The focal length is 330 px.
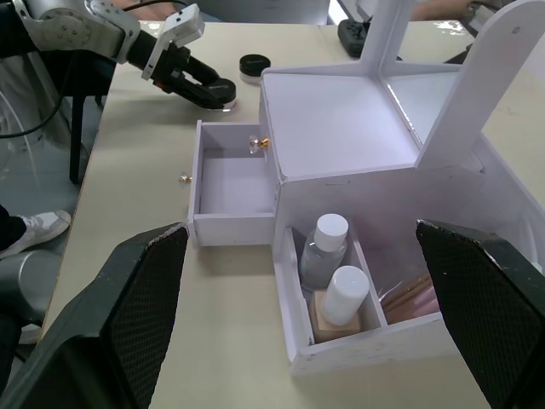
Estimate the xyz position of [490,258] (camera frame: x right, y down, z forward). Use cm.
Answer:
(4.5, 1.2, 7.1)

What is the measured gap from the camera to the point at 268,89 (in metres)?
0.352

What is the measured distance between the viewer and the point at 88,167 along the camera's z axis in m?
0.426

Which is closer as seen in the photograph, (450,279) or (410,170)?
(450,279)

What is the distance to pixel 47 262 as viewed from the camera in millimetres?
461

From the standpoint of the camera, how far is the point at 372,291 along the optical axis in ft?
0.818

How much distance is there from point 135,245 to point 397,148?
0.895 feet

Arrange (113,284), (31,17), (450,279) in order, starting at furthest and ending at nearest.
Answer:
(31,17), (450,279), (113,284)

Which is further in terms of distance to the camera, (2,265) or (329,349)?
(2,265)

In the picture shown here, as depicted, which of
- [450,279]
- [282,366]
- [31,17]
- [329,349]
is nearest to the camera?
[450,279]

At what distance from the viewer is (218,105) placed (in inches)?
19.94

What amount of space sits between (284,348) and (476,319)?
256 millimetres

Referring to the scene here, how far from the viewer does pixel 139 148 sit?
0.448 meters

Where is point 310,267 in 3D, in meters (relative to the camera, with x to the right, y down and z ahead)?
(0.030, 0.057, 0.289)

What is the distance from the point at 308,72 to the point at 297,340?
282mm

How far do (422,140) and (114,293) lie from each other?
309 millimetres

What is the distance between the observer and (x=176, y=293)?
9.0 centimetres

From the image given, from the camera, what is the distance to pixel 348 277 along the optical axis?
232mm

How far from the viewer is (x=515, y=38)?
0.206 meters

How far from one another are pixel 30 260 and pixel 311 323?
387mm

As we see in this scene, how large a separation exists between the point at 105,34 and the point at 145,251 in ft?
1.460

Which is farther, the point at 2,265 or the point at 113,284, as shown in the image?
the point at 2,265

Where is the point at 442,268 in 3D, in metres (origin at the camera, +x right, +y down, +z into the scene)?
(0.045, 0.018, 0.090)
